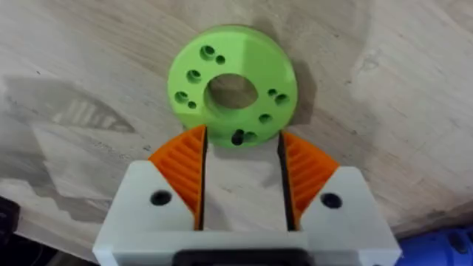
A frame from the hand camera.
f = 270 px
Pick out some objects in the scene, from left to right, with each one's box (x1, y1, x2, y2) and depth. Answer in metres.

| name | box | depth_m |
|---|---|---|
| black plastic object | [0, 197, 20, 247] | 0.304 |
| green ring | [168, 26, 298, 147] | 0.159 |
| black plastic object | [231, 129, 245, 146] | 0.184 |

